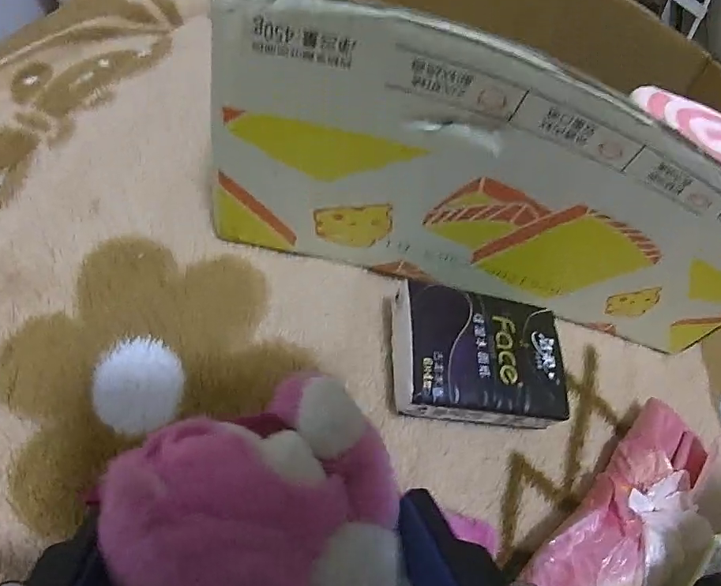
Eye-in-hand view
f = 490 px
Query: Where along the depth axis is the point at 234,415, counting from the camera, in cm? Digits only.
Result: 15.1
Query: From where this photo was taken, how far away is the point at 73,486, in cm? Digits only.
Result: 12.2
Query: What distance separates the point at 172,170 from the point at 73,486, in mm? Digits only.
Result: 141
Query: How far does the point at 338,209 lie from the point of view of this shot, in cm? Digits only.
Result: 16.6
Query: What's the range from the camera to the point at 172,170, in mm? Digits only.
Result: 202
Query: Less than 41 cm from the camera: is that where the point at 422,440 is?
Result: yes
